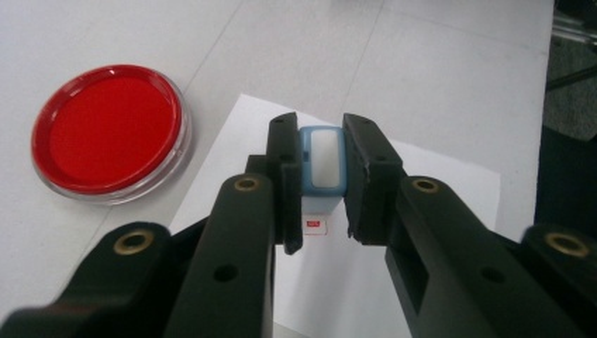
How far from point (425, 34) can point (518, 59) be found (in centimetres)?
5.8

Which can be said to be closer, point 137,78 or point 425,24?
point 137,78

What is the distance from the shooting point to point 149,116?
16.1cm

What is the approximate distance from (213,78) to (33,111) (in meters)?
0.106

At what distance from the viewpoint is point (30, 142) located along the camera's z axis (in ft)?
0.502

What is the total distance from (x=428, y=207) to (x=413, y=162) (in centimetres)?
9.7

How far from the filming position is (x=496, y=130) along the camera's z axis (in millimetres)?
169

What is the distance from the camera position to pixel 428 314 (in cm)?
6.4

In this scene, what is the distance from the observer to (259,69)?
0.187 meters

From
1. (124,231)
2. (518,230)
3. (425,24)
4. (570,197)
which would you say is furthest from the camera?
(570,197)

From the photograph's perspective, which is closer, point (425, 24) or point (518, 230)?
point (518, 230)

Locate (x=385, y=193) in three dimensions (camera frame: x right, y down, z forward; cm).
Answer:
(2.5, 0.7, 8.7)

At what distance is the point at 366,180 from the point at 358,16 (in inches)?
6.23

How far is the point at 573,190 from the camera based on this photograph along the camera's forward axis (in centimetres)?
25.9

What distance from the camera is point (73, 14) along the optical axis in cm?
20.6

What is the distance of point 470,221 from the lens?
0.217 feet

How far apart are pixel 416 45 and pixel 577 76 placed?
79.2 centimetres

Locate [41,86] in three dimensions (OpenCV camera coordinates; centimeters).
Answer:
(-15.6, -5.0, 18.4)

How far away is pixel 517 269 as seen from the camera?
0.177ft

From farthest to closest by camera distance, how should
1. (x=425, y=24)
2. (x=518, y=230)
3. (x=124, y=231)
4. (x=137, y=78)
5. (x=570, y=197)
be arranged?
(x=570, y=197), (x=425, y=24), (x=137, y=78), (x=518, y=230), (x=124, y=231)

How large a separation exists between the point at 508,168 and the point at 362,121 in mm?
103

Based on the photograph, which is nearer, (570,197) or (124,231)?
(124,231)

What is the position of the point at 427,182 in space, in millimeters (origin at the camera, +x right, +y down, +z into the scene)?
(34, 3, 81)
